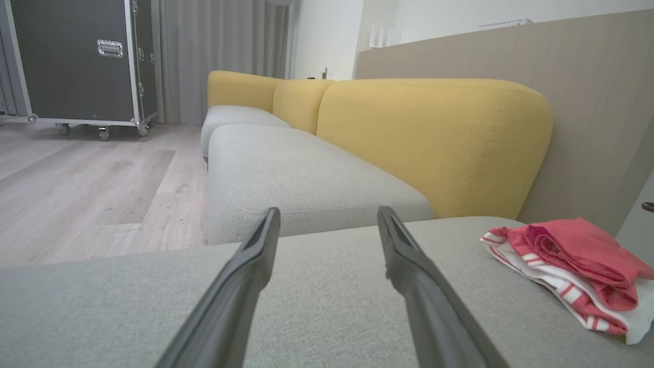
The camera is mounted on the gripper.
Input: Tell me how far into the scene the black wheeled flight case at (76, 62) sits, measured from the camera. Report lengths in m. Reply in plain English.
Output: 1.67 metres from the camera.
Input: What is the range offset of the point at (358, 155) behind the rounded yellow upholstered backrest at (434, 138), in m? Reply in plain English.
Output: It's 0.37 metres farther away.
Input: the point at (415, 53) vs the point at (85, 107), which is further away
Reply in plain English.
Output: The point at (85, 107), by depth.
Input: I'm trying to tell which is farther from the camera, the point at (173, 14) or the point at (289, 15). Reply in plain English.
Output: The point at (289, 15), I'd say.
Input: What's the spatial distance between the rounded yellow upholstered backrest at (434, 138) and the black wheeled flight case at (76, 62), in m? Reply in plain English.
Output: It's about 2.41 metres.
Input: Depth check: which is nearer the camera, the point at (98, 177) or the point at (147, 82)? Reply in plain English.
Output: The point at (98, 177).
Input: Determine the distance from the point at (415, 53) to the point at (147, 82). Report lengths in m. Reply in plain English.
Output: About 2.35 metres.
